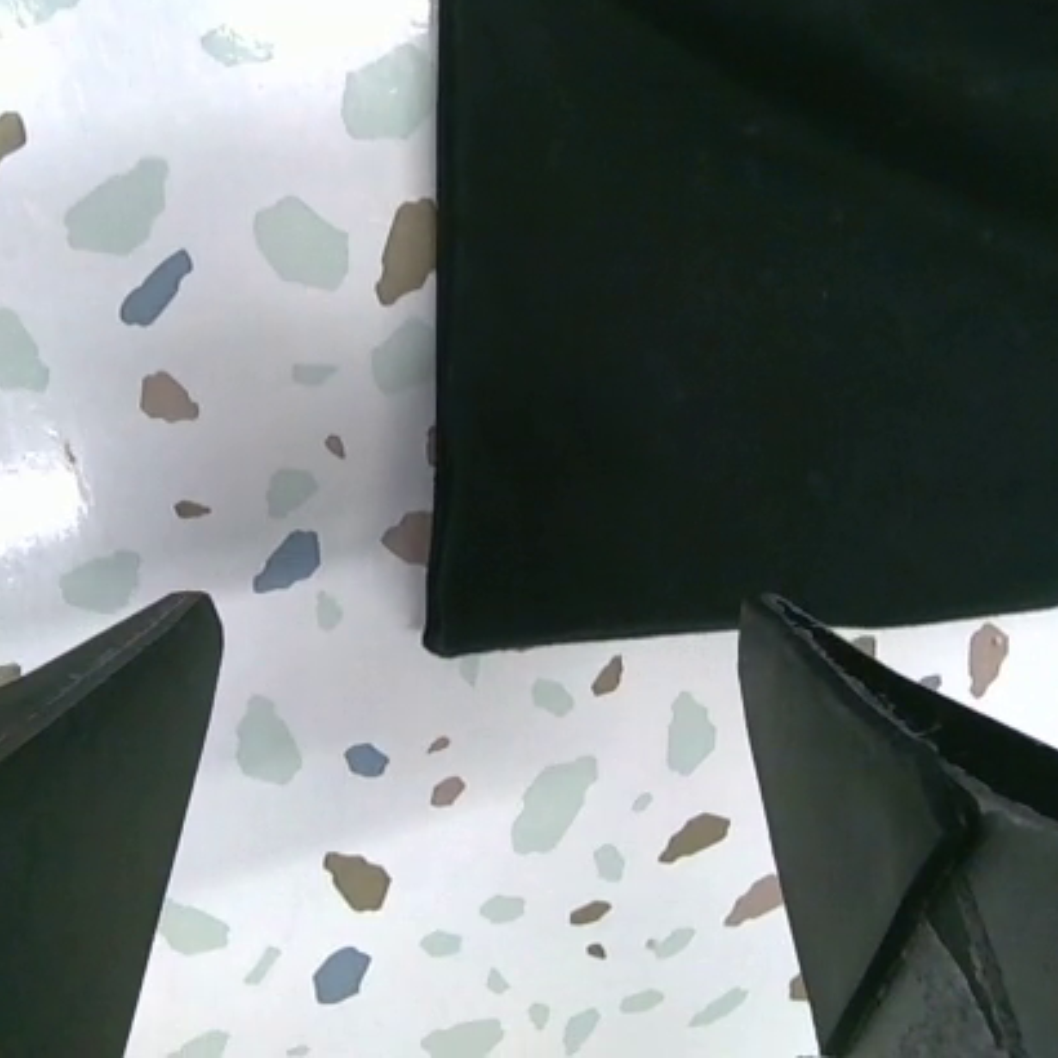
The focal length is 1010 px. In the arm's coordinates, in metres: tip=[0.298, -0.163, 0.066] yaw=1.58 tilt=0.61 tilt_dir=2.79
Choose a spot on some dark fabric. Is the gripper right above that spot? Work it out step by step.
Dark fabric: at (888, 181)
Where the gripper would land: (416, 494)
Gap right in the image ≈ 0.095 m
Gap up in the image ≈ 0.062 m
Image right, in the arm's axes = (cos(yaw), sin(yaw)) = (cos(1.58), sin(1.58)) = (-0.009, 1.000)
Image up, in the arm's axes = (-sin(yaw), cos(yaw)) = (-1.000, -0.009)
Move = gap right × image right + gap up × image up = 0.095 × (-0.009, 1.000) + 0.062 × (-1.000, -0.009) = (-0.063, 0.094) m
Goal = tip + move = (0.298, -0.163) + (-0.063, 0.094) = (0.235, -0.069) m
Length of the move = √((-0.063)² + 0.094²) = 0.113 m
Lined up (within 0.02 m)? 0.113 ≥ 0.02, so no
